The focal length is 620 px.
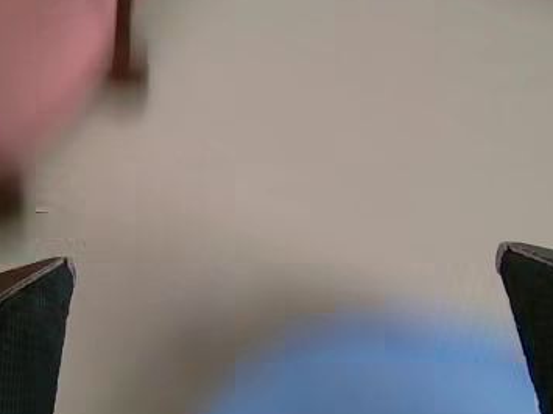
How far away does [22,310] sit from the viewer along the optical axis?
0.08 metres

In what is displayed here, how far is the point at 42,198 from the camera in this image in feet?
0.80

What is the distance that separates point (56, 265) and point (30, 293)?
0.043 feet

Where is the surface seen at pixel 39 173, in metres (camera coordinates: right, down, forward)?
(-0.100, -0.014, 0.252)

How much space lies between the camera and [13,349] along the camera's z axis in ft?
0.24

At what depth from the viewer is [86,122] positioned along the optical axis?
281 mm

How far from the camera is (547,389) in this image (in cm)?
9.0

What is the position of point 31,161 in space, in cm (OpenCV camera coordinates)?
(-10.4, -2.0, 25.5)

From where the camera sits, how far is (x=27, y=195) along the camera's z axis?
243 millimetres

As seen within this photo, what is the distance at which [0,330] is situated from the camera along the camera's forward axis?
0.230 ft

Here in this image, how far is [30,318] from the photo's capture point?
8.0 centimetres

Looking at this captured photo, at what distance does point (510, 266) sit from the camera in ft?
0.34

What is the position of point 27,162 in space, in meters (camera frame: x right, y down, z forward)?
(-0.105, -0.019, 0.253)
